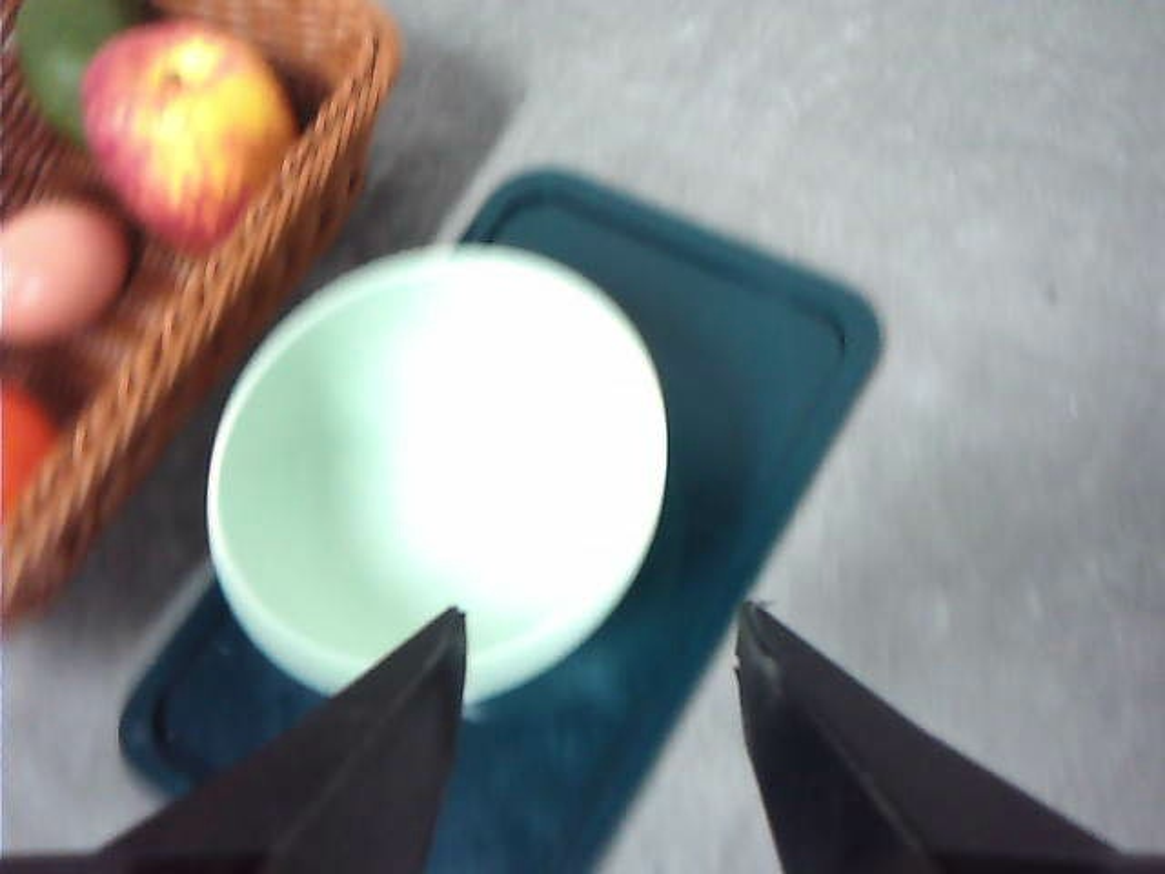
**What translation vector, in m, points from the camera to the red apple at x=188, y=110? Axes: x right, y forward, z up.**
[-0.137, 0.276, 0.108]

